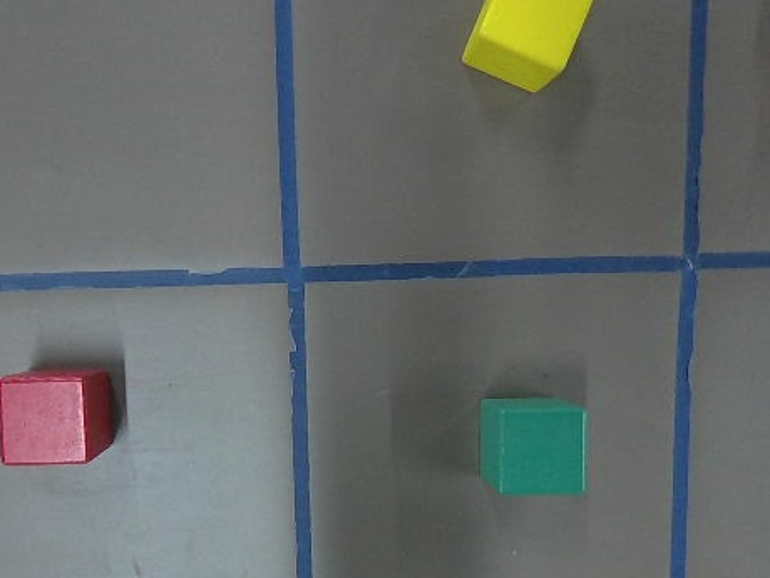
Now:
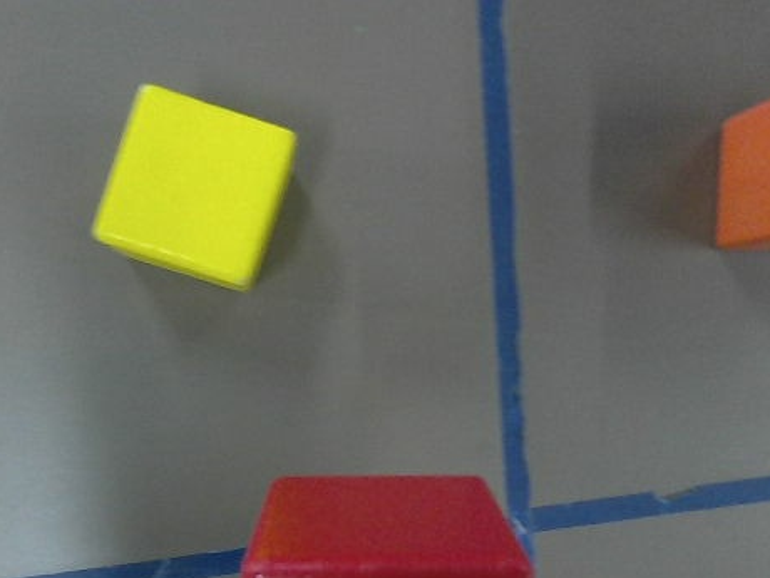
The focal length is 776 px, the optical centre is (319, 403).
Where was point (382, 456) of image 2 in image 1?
[608, 208]
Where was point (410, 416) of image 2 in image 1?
[629, 184]
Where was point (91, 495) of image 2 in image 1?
[427, 215]
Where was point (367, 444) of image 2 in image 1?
[600, 200]
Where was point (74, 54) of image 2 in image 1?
out of view
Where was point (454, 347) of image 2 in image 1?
[661, 143]
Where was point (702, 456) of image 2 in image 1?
out of view
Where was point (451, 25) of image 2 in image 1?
out of view
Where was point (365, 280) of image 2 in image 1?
[611, 95]
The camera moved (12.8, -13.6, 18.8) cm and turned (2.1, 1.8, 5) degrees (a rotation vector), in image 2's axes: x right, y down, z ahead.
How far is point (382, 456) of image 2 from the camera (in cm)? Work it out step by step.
Same point in image 1: (608, 208)
Lens distortion: small
Corrected for the turn = (608, 208) rotated by (-2.1, -1.8, -5) degrees = (562, 217)
Shift in y = 217 - 456 = -239 px
Pixels from centre = 217 - 403 = -186 px
Depth = (focal length * move down - pixels from centre * move ahead) / shift = (776 * (-13.6) - (-186) * 18.8) / (-239) = (-10553.6 - (-3496.8)) / (-239) = -7056.8 / (-239) = 29.5 cm
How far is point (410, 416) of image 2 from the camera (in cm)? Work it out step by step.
Same point in image 1: (629, 184)
Lens distortion: small
Corrected for the turn = (629, 184) rotated by (-2.1, -1.8, -5) degrees = (580, 192)
Shift in y = 192 - 416 = -224 px
Pixels from centre = 192 - 403 = -211 px
Depth = (focal length * move down - pixels from centre * move ahead) / shift = (776 * (-13.6) - (-211) * 18.8) / (-224) = (-10553.6 - (-3966.8)) / (-224) = -6586.8 / (-224) = 29.4 cm
